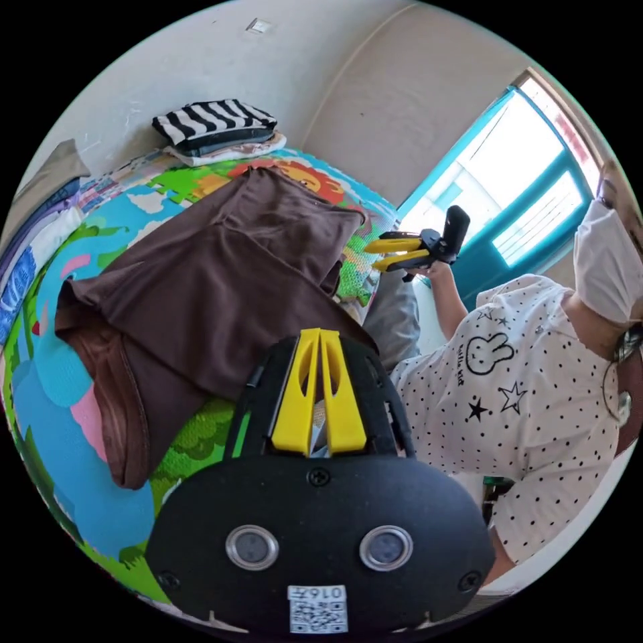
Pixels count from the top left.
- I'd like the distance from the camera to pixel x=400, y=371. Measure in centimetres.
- 52.5 centimetres
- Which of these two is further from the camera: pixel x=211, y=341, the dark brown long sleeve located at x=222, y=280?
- The dark brown long sleeve located at x=222, y=280
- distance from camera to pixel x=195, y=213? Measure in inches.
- 12.0 inches
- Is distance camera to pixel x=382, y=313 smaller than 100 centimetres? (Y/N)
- Y
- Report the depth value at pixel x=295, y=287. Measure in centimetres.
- 30.9 centimetres
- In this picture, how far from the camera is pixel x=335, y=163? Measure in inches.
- 51.3 inches
